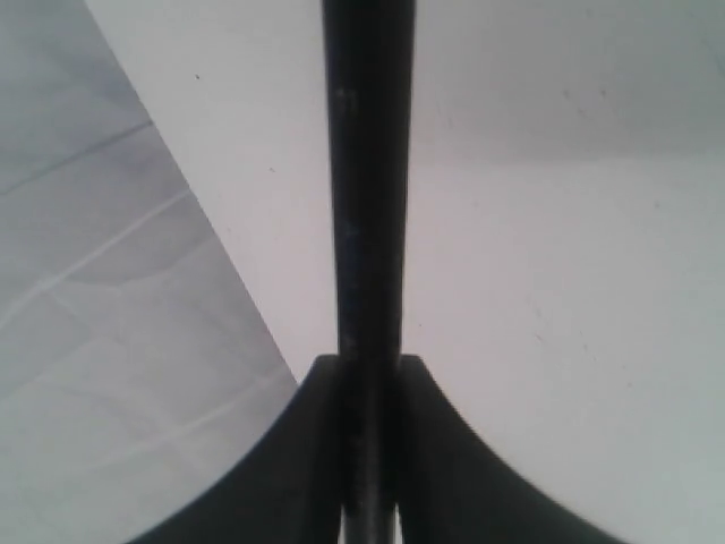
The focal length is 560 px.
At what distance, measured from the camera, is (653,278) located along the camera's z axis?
0.142m

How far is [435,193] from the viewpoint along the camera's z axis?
0.584 ft

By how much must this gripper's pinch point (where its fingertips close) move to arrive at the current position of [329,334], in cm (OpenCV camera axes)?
(-1.8, 1.4, 17.3)

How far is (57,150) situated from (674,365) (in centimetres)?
31.4

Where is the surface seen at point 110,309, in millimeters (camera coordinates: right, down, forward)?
(-153, 38, 343)

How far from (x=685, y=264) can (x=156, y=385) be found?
32.9cm

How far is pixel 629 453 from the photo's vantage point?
0.186m

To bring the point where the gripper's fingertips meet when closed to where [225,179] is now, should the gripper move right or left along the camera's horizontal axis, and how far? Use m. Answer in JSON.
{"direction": "left", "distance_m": 0.067}

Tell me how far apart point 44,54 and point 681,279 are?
1.056 ft

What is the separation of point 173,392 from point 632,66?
1.139ft

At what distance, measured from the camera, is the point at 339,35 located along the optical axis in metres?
0.075

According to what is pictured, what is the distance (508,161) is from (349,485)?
0.092 meters

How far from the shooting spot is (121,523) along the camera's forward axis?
366mm

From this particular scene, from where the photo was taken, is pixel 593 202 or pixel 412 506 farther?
pixel 593 202

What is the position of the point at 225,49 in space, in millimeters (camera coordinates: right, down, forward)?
(-50, -74, 209)

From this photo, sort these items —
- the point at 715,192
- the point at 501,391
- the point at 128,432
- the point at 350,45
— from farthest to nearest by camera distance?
1. the point at 128,432
2. the point at 501,391
3. the point at 715,192
4. the point at 350,45

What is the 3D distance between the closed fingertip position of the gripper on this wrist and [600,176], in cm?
7.6

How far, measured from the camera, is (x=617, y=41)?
0.116 meters

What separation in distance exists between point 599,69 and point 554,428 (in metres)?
0.136

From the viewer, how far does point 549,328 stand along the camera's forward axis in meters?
0.177

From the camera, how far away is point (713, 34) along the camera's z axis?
0.342 feet

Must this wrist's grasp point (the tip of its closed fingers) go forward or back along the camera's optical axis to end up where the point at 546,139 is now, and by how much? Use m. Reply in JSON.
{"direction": "forward", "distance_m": 0.021}

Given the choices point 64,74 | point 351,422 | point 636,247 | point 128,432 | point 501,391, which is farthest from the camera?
point 128,432

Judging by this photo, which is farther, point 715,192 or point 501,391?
point 501,391

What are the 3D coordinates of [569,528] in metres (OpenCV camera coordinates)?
(0.023, 0.031, 0.061)

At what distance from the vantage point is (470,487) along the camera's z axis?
71mm

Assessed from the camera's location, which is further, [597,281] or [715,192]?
[597,281]
